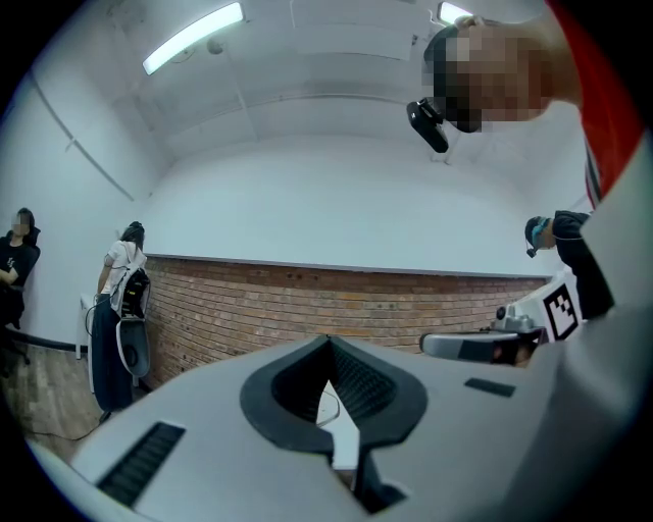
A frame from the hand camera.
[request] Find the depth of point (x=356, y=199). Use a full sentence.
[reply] Point (x=356, y=199) lies at roughly 119.3 cm from the camera.
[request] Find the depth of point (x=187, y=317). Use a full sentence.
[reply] Point (x=187, y=317) lies at roughly 100.6 cm from the camera.
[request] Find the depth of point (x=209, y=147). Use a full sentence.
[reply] Point (x=209, y=147) lies at roughly 169.2 cm from the camera.
